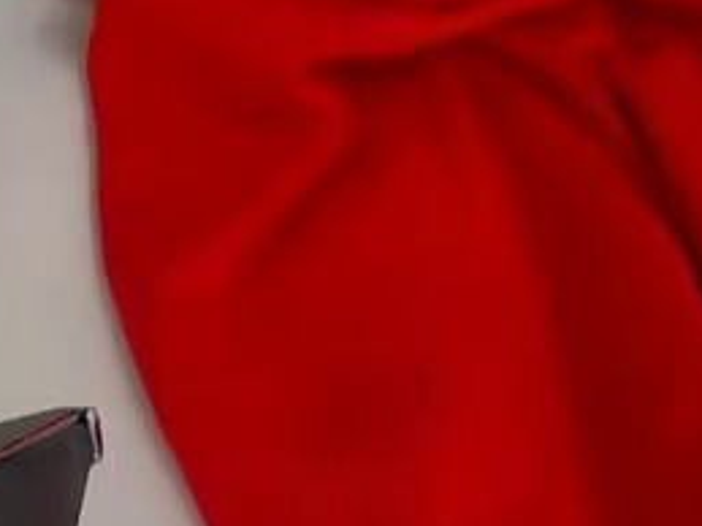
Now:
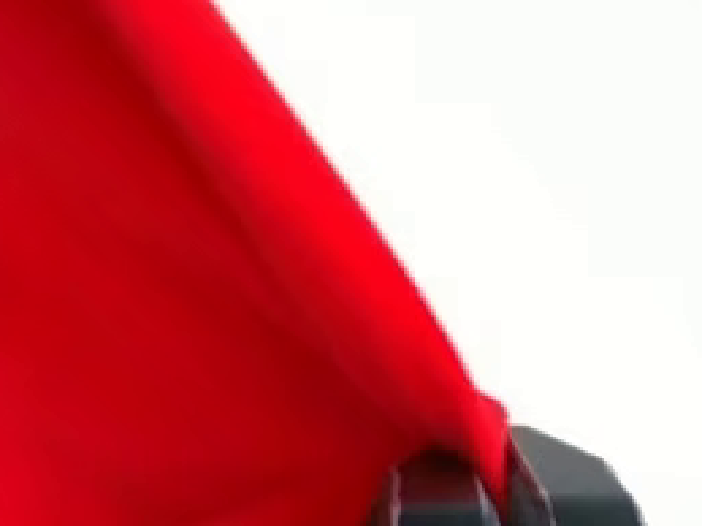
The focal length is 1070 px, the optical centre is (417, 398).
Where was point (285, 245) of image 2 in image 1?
moved
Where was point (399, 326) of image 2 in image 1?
moved
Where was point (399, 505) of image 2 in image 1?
on the gripper
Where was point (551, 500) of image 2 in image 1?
on the gripper
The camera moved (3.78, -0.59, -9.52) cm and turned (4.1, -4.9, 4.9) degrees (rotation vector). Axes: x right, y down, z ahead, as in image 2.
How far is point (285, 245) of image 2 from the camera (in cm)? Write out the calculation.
In image 1: it moved, so can't triangulate
Depth by eye ≈ 8.7 cm
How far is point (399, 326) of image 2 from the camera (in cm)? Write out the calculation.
In image 1: it moved, so can't triangulate
Depth by eye ≈ 8.4 cm
